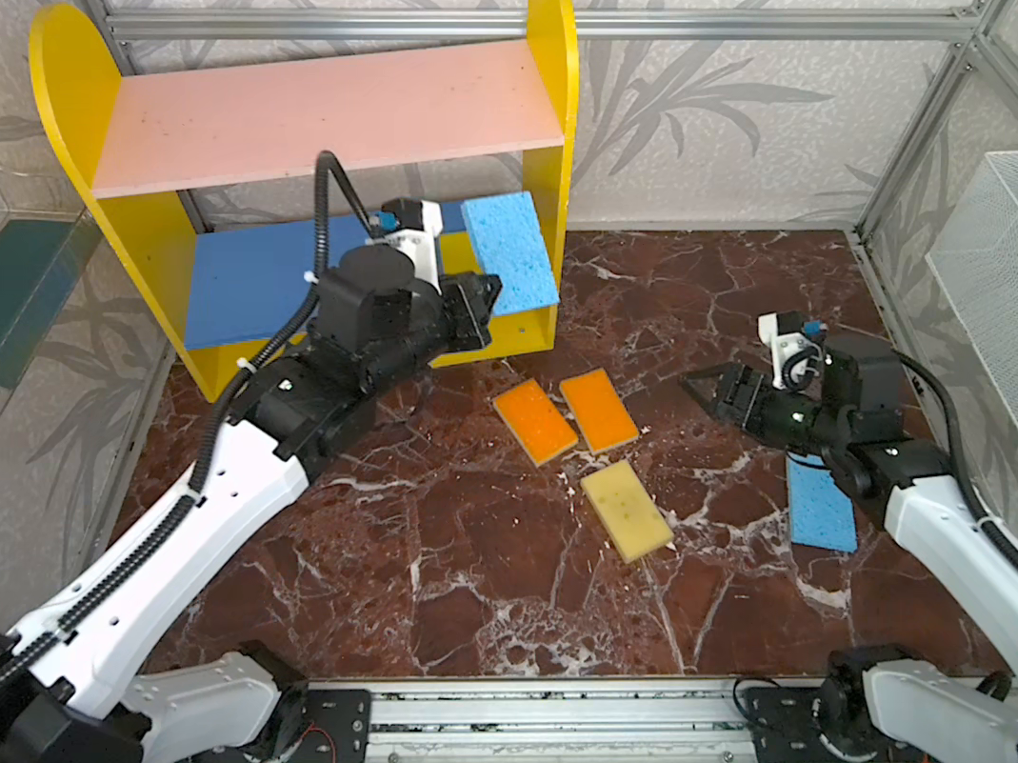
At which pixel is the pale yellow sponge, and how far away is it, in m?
(618, 502), 0.902 m
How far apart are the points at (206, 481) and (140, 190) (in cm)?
37.4
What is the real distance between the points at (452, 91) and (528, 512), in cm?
53.6
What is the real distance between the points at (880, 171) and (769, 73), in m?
0.300
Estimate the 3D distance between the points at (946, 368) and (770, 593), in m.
0.493
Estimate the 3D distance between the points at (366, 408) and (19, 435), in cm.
57.2
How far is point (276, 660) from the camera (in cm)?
68.1
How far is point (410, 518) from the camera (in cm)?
90.6
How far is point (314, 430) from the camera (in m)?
0.487
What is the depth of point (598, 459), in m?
0.962
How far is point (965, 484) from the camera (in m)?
0.570
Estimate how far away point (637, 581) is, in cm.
85.7
